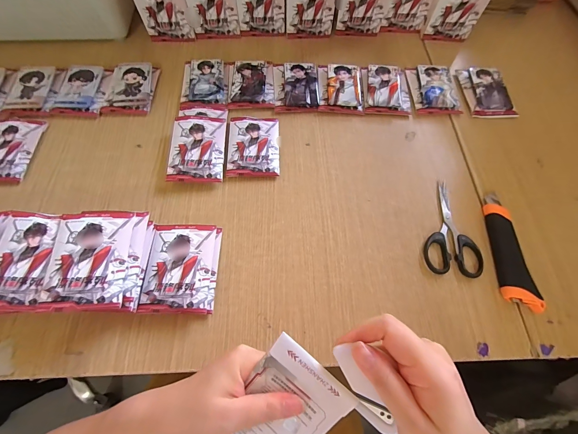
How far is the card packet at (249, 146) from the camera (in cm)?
39.7
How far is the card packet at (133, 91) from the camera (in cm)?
43.4
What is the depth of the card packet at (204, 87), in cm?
44.1
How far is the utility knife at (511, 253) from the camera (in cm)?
33.4
